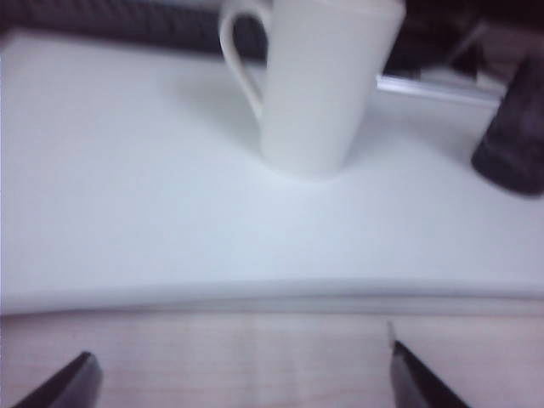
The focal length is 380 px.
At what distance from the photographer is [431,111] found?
452mm

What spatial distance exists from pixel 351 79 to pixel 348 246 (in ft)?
0.350

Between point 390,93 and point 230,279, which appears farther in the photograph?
point 390,93

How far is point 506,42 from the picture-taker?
60.8cm

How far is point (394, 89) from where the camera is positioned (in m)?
0.483

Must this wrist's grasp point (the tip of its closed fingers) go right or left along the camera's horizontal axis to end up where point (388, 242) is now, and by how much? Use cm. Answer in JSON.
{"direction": "right", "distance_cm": 8.2}

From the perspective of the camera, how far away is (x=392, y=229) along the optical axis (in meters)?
0.270

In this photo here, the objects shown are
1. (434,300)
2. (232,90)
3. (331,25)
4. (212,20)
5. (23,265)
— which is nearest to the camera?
(23,265)

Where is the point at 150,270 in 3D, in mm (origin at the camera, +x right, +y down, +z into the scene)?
(-68, 35, 204)

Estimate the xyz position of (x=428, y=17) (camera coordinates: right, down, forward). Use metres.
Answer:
(0.214, -0.269, 0.555)

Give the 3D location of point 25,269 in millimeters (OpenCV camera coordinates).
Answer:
(-124, 32, 190)

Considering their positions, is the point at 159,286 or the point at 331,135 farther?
the point at 331,135

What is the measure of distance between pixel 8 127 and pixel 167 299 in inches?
7.32

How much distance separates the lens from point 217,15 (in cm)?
48.5

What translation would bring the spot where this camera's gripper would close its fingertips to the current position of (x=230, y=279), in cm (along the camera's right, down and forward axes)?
(-1.7, 0.3, 11.6)

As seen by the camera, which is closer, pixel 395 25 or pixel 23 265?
pixel 23 265

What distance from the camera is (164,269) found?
207mm

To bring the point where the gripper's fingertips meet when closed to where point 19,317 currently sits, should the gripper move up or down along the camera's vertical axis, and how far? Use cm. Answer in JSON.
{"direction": "down", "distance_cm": 2.1}

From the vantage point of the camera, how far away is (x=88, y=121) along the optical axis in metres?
0.302

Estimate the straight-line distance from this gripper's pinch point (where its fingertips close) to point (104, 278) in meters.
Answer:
0.127

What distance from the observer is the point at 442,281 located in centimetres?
24.3

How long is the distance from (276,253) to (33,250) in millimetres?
129

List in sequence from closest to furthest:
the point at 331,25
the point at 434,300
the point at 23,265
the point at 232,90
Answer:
1. the point at 23,265
2. the point at 331,25
3. the point at 434,300
4. the point at 232,90

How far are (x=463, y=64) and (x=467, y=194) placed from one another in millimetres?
351

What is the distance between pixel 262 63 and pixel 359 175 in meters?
0.218

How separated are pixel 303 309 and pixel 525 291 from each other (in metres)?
0.148

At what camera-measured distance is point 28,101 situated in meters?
0.305
